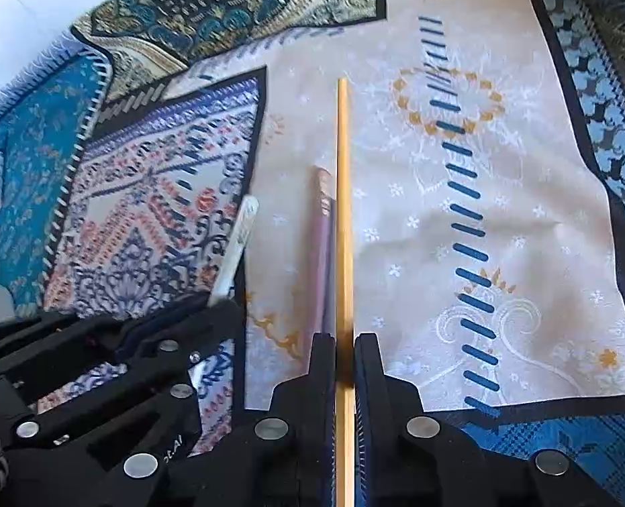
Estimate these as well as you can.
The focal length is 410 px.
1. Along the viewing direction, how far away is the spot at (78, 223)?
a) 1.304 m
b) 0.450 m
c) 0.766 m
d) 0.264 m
d)
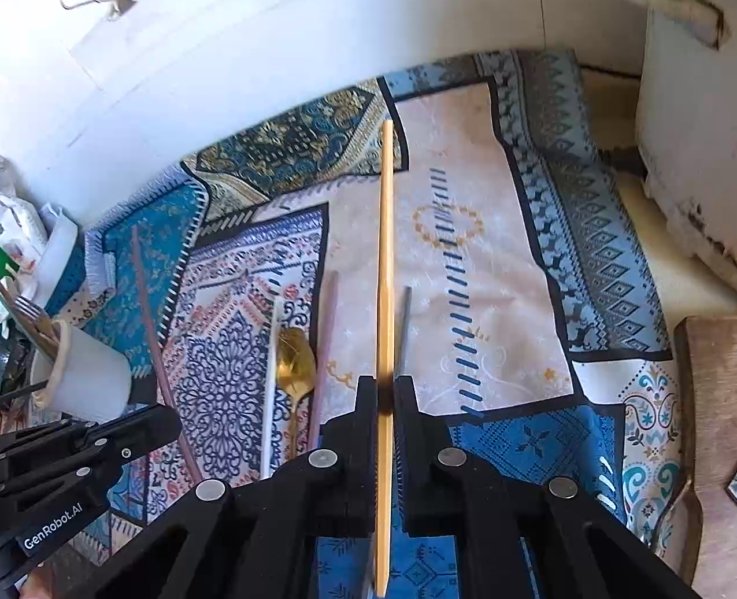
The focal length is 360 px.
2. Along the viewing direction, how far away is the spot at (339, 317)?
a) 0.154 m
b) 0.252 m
b)
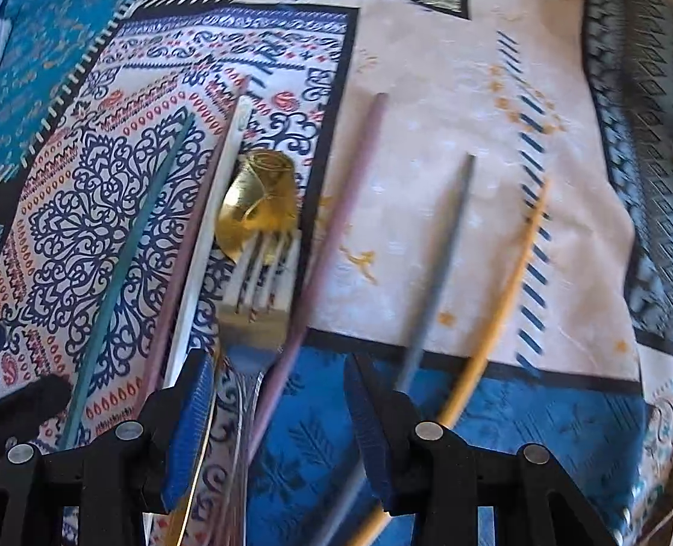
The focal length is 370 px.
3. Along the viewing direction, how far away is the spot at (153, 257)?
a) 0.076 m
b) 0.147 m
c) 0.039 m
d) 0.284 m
b)
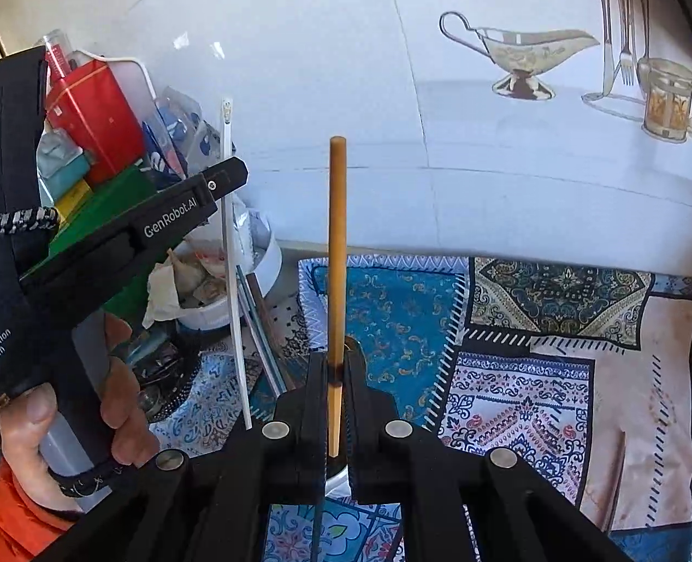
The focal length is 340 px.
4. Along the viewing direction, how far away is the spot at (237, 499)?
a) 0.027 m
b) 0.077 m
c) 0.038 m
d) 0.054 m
d)
